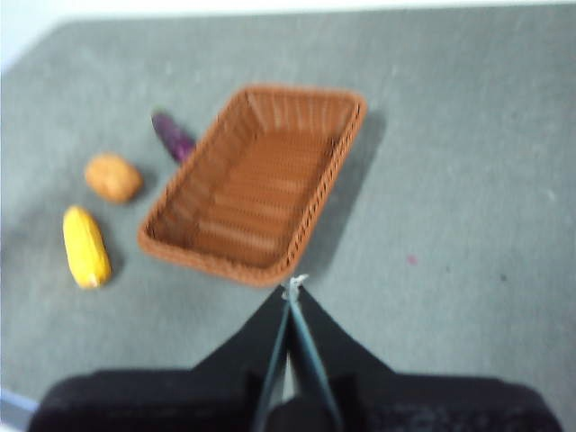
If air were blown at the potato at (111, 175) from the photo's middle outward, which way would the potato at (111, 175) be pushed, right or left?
left
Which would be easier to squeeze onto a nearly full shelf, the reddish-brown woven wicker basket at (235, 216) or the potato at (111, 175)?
the potato
